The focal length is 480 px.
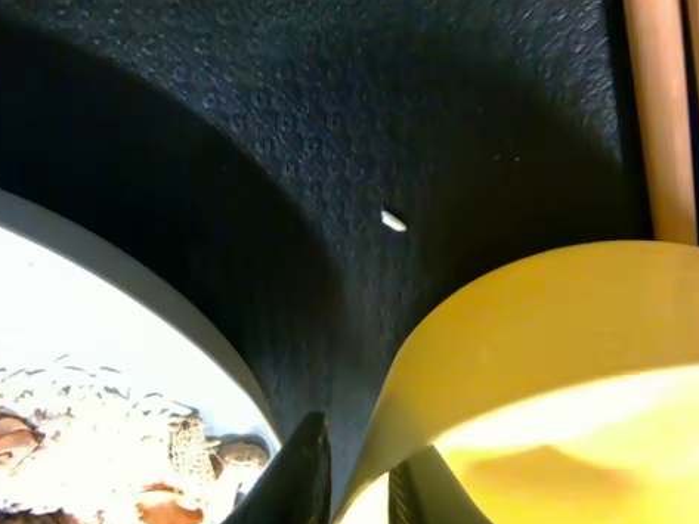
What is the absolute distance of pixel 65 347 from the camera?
11.7 centimetres

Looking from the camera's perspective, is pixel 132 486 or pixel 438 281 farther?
pixel 132 486

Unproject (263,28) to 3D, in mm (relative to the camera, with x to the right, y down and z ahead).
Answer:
(-15, -41, 84)

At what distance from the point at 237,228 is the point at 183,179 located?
15mm

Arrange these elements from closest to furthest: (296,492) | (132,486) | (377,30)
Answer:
(296,492)
(377,30)
(132,486)

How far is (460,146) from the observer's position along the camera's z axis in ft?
0.31

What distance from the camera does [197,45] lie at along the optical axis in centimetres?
8.5

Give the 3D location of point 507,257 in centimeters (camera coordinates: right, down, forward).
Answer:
(3.6, -0.1, 10.9)

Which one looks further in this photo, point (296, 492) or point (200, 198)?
point (200, 198)

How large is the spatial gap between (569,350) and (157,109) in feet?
0.28

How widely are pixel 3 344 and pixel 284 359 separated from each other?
0.223 feet

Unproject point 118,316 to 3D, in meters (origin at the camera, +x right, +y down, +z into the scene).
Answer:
(-0.054, 0.013, 0.112)

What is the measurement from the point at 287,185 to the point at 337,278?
2.6 cm

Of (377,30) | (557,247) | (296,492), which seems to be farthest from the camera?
(557,247)

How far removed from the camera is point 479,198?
0.334ft

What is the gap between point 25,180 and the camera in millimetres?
99

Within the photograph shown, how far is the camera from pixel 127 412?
12.8cm

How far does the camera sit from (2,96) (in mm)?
90

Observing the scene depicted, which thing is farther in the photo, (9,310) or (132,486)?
(132,486)

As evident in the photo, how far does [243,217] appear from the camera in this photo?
10.4cm

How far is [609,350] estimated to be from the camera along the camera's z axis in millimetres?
69

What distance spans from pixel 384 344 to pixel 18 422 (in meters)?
0.10
